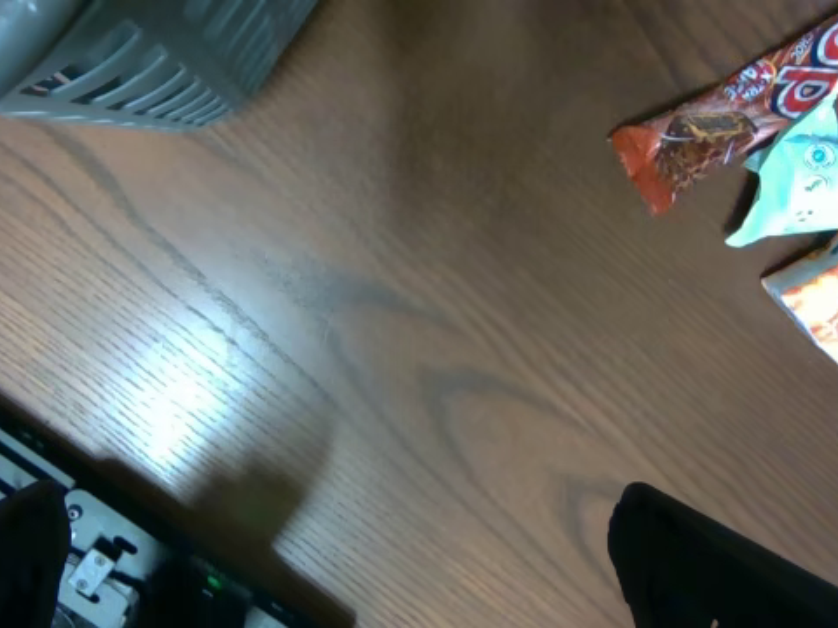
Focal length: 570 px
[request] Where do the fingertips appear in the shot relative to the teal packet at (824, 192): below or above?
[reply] below
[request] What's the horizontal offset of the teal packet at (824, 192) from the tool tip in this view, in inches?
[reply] 9.7 in to the right
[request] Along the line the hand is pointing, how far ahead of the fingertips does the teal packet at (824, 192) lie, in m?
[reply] 0.211 m
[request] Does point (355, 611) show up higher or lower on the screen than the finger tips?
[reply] lower
